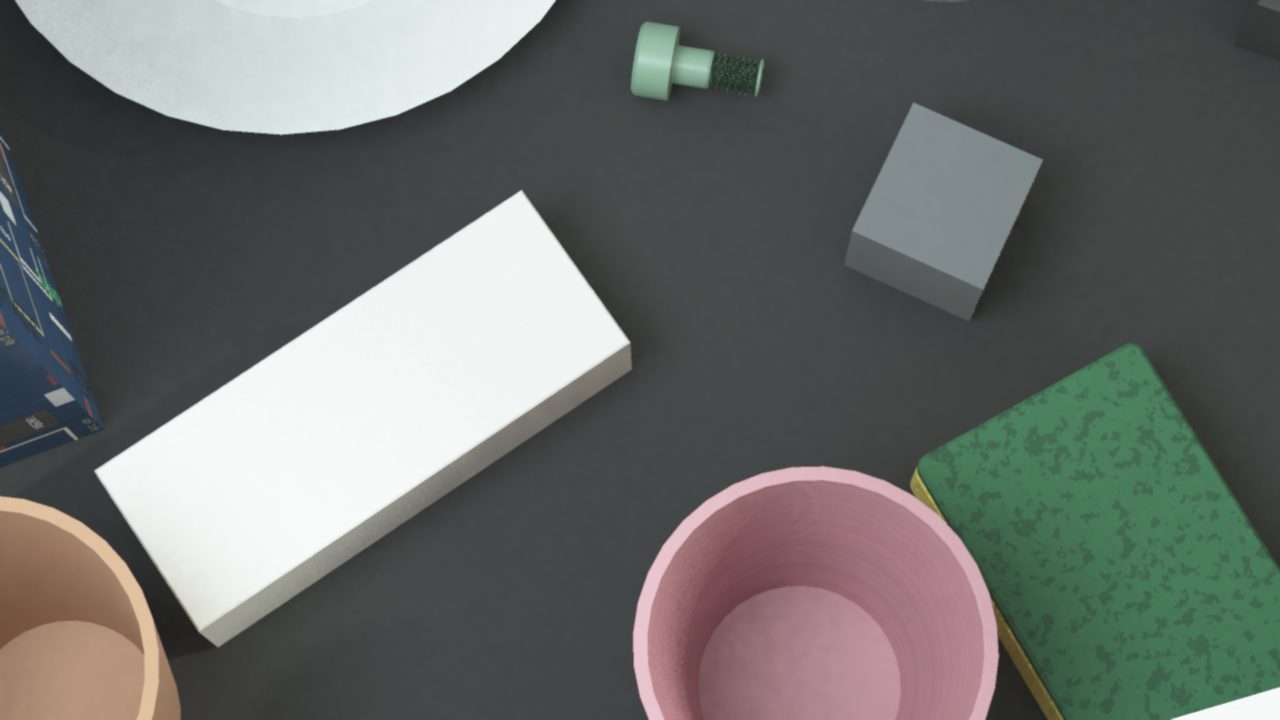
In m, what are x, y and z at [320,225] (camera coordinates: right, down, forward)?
(-0.082, -0.034, 0.657)

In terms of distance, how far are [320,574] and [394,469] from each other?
3.7cm

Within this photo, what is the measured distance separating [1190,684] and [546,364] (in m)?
0.170

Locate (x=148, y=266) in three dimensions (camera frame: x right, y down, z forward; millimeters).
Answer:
(-125, -24, 655)

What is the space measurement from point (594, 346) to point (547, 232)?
3.1cm

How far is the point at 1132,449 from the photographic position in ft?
2.019

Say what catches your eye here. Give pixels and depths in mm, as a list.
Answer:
- bolt [685, 65]: 652 mm

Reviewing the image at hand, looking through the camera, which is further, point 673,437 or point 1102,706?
point 673,437

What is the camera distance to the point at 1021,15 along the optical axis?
66.9 cm

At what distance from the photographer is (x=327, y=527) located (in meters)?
0.610

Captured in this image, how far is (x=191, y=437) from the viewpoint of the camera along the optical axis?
0.616 meters

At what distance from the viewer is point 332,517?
2.003 feet

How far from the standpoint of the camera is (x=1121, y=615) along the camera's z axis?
0.606 metres

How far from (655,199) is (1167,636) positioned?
169mm

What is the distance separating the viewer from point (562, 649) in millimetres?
630

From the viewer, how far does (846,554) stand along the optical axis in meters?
0.602
